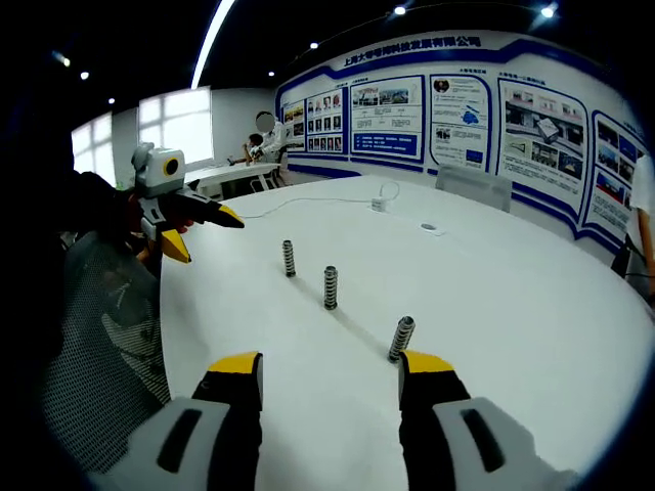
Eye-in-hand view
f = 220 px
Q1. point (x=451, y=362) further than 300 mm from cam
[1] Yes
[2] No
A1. [2] No

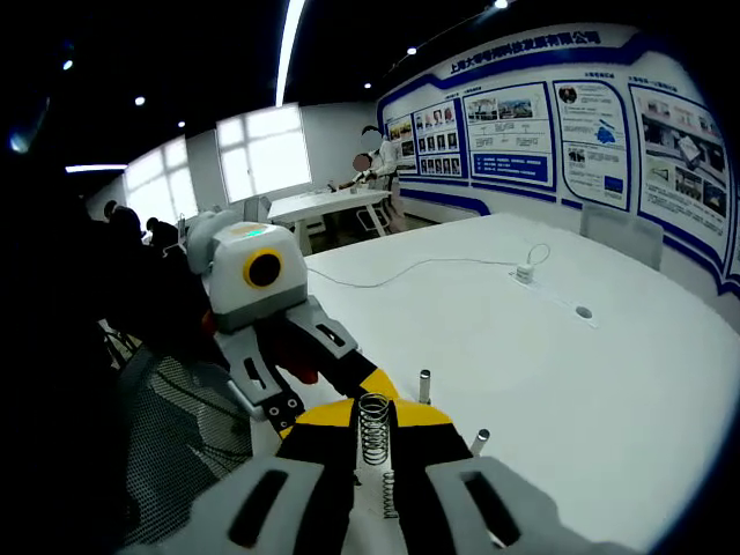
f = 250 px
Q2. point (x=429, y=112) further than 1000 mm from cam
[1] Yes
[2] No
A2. [1] Yes

